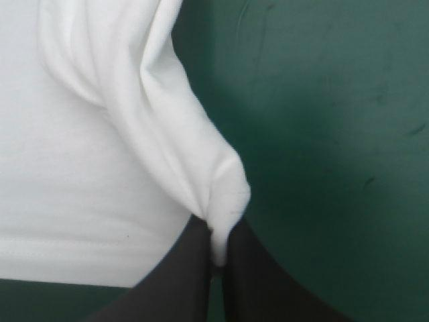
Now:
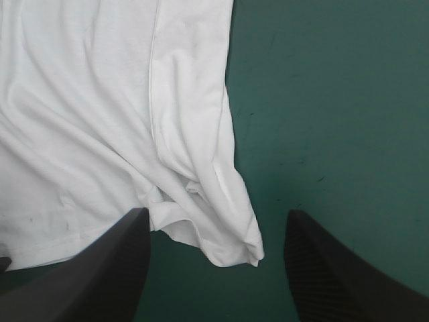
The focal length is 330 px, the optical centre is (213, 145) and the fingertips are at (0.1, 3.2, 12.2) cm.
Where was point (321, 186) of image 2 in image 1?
[418, 143]
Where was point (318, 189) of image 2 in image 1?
[410, 149]
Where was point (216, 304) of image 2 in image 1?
out of view
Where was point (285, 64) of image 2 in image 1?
out of view
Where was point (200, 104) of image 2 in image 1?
out of view
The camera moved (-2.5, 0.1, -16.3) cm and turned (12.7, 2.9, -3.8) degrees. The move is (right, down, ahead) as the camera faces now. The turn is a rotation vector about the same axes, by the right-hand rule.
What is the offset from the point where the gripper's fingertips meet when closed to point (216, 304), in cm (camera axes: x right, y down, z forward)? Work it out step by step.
Match in image 1: out of view, so can't triangulate
Depth by eye ≈ 32.1 cm
Right of the camera ≈ 0.3 cm
Down from the camera ≈ 15.3 cm
Offset = (right, down, depth) − fingertips = (0.3, 15.3, 32.1) − (0.1, 3.2, 12.2) = (0.2, 12.1, 19.9) cm
Is that point where the fingertips would close? no
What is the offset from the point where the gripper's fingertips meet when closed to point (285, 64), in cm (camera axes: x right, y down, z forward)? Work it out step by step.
Match in image 1: out of view, so can't triangulate
Depth by eye ≈ 33.3 cm
Right of the camera = (x − centre x) × depth ÷ focal length = (285 − 213) × 33.3 ÷ 330 = 7.3 cm
Down from the camera = (y − centre y) × depth ÷ focal length = (64 − 145) × 33.3 ÷ 330 = -8.2 cm
Offset = (right, down, depth) − fingertips = (7.3, -8.2, 33.3) − (0.1, 3.2, 12.2) = (7.2, -11.4, 21.1) cm
Is that point where the fingertips would close? no
